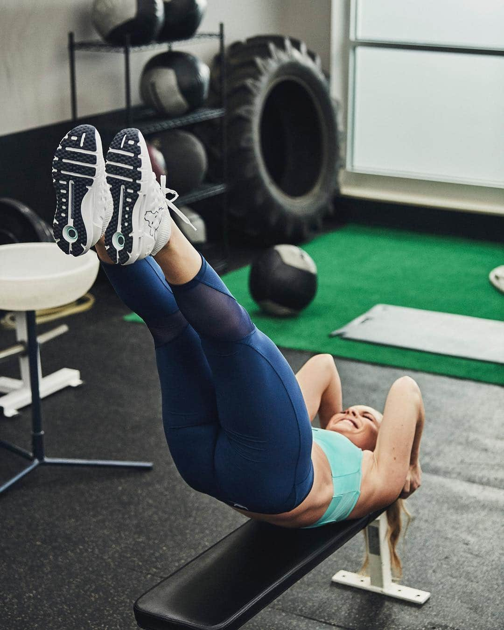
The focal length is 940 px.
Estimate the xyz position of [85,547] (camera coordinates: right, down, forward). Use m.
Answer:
(-0.49, 0.68, 2.75)

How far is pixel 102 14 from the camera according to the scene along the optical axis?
4402 mm

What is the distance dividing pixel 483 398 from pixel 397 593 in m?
1.38

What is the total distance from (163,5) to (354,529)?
3.10 meters

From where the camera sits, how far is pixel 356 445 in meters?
2.31

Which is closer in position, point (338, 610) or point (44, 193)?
point (338, 610)

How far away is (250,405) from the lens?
71.3 inches

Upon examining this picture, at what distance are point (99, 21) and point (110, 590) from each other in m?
2.89

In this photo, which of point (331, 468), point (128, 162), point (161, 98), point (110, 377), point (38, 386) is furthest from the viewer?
point (161, 98)

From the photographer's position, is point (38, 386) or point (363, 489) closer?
point (363, 489)

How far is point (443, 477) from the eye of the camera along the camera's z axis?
3094 millimetres

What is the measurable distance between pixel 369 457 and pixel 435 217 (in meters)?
4.06

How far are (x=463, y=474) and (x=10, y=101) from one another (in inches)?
111

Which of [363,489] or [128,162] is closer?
[128,162]

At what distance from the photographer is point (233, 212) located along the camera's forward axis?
18.2 feet

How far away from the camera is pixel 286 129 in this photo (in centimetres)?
623

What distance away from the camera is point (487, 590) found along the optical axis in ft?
8.17

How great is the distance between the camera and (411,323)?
445 centimetres

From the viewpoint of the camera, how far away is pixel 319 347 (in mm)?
4168

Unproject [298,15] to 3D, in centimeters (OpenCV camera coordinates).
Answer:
(32, -202, 631)

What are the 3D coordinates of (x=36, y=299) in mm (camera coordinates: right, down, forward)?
(-659, -48, 2861)

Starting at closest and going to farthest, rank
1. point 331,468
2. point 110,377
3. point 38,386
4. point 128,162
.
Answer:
1. point 128,162
2. point 331,468
3. point 38,386
4. point 110,377

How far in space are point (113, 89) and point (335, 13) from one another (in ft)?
5.98
